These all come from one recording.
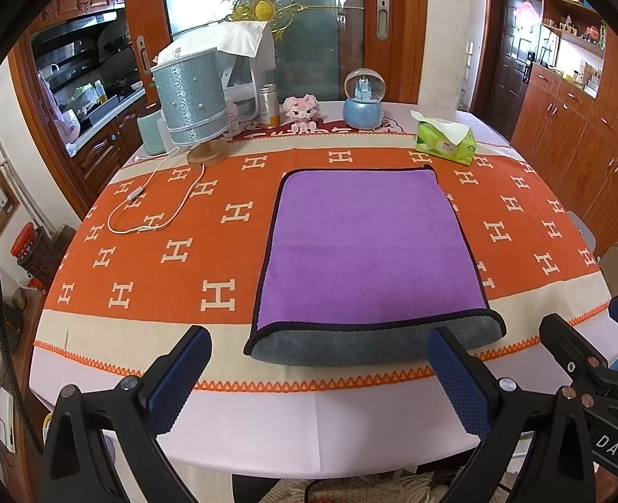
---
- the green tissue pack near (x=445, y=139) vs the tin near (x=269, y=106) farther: the tin
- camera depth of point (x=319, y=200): 40.1 cm
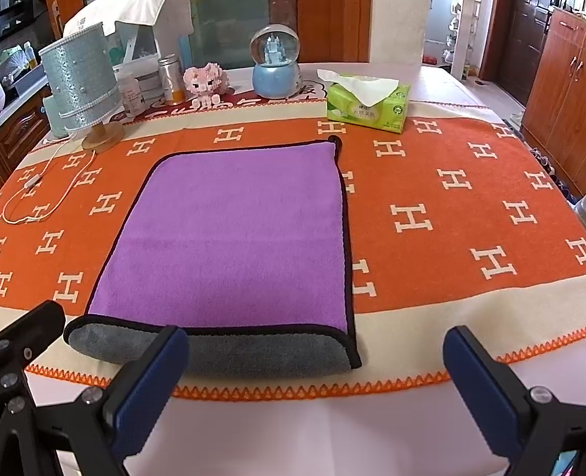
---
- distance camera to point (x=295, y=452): 21.0 cm
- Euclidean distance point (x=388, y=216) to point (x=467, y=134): 28.7 cm
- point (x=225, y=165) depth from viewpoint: 44.4 cm
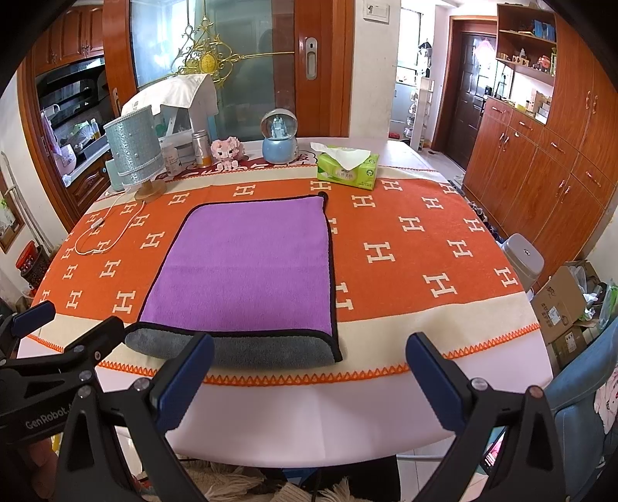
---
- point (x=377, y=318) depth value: 30.0 cm
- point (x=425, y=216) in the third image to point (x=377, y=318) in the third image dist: 27.9 cm
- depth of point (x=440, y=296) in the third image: 31.9 cm
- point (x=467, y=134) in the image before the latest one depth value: 48.8 cm
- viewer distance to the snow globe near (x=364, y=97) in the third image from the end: 52.4 cm
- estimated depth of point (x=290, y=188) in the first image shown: 42.2 cm
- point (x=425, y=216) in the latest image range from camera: 45.1 cm
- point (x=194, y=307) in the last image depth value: 30.6 cm
